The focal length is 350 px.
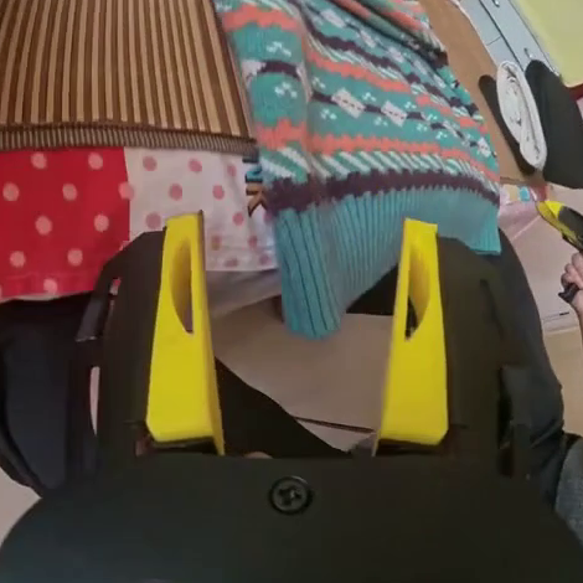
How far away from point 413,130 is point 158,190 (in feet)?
1.129

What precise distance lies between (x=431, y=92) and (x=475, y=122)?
16.1 centimetres

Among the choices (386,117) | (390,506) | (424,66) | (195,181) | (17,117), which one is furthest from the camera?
(424,66)

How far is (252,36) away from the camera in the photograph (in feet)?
0.771

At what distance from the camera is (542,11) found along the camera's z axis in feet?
5.325

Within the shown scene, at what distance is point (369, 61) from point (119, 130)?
0.362 metres

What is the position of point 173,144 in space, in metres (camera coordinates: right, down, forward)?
(-0.084, -0.100, 0.222)

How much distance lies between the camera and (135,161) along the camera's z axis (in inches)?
8.19

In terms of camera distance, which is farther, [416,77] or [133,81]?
[416,77]

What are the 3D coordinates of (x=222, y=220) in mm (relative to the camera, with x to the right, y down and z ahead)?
(-50, -50, 244)

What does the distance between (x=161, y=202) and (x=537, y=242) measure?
3.199 m

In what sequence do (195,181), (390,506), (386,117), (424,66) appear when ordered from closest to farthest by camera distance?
1. (390,506)
2. (195,181)
3. (386,117)
4. (424,66)

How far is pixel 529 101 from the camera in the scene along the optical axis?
0.799 meters

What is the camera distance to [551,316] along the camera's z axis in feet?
8.531

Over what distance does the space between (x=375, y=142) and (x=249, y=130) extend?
16.1 centimetres

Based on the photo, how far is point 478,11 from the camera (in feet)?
6.249

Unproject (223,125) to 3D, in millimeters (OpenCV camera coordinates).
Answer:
(-53, -124, 243)

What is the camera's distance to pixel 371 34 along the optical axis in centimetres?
45.5

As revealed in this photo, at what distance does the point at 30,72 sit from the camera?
159 mm

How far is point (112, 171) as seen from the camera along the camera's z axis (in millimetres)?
199

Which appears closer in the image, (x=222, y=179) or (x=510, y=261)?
(x=222, y=179)

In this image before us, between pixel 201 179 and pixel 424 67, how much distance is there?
0.558 m

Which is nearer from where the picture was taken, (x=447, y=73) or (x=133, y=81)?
(x=133, y=81)
